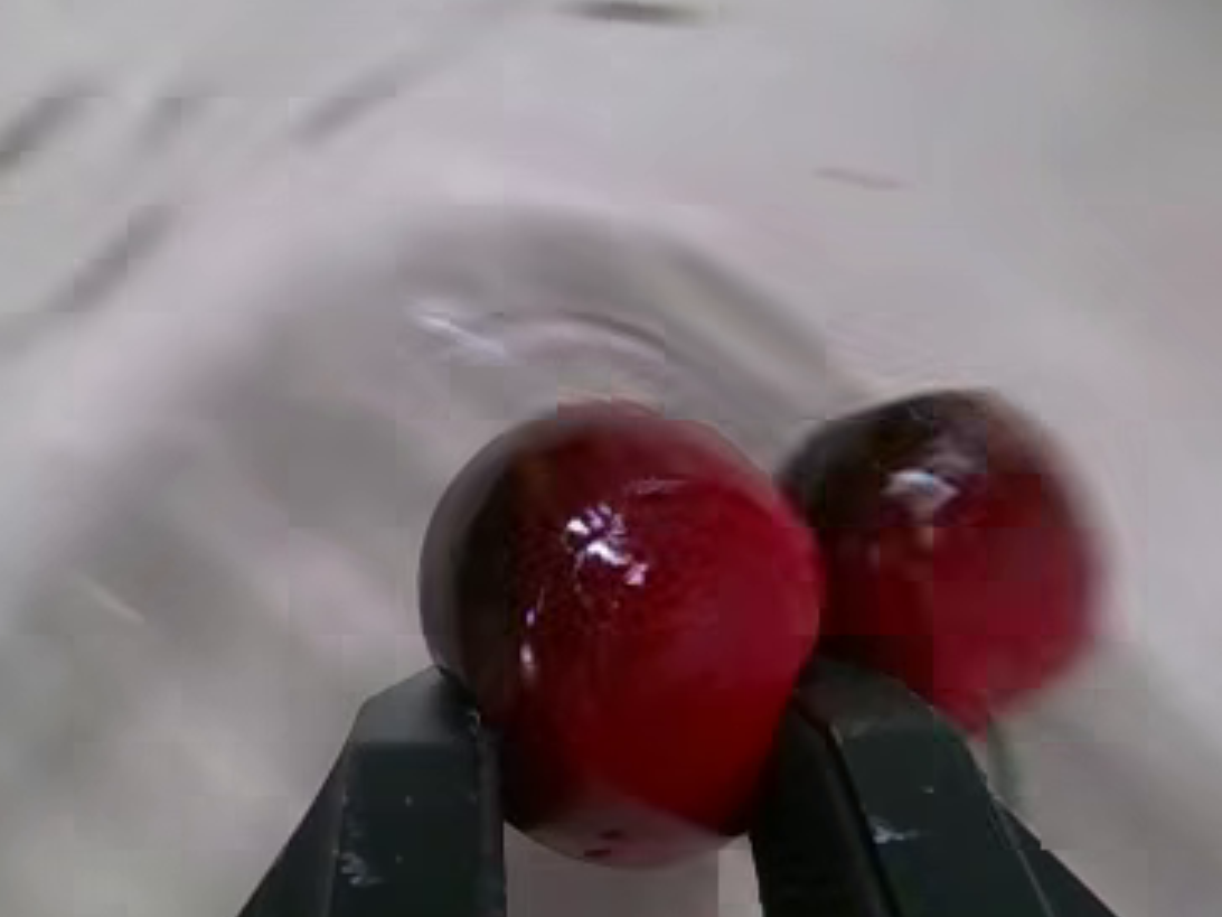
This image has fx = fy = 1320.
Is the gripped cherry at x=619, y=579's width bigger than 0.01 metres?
yes

